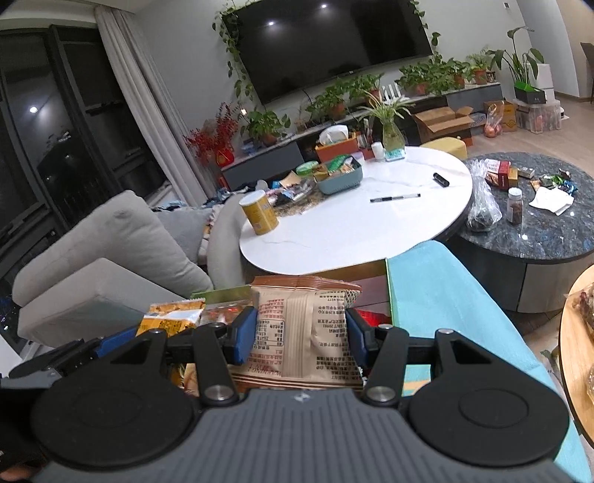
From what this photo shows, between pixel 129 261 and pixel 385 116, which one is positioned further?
pixel 385 116

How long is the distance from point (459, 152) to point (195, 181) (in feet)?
6.183

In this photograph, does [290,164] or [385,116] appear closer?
[385,116]

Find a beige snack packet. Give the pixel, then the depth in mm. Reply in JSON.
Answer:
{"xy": [304, 327], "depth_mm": 125}

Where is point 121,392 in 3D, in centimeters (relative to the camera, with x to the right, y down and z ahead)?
(-4.1, 3.4, 4.8)

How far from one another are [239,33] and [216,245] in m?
1.910

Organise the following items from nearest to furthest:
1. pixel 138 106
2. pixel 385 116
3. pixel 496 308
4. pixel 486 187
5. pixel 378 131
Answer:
pixel 496 308, pixel 486 187, pixel 385 116, pixel 378 131, pixel 138 106

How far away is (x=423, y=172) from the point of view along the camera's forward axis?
28.84 inches

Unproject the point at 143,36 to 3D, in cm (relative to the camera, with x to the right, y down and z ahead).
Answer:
(-135.0, -180.4, 155.2)

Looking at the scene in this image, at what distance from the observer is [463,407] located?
0.044 metres

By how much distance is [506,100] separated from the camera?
1.634m

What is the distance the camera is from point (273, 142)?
6.630ft

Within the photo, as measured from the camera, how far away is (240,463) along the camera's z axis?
3.6 centimetres

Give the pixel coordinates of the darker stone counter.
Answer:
(538,237)

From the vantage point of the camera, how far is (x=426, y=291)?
0.957ft

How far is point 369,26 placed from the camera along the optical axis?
1.595 meters

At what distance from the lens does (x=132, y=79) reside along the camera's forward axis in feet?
4.923

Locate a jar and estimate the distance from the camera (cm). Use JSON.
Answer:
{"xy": [515, 206], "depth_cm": 49.8}

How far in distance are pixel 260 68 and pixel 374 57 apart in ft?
2.953

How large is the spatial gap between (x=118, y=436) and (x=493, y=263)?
2.219 ft
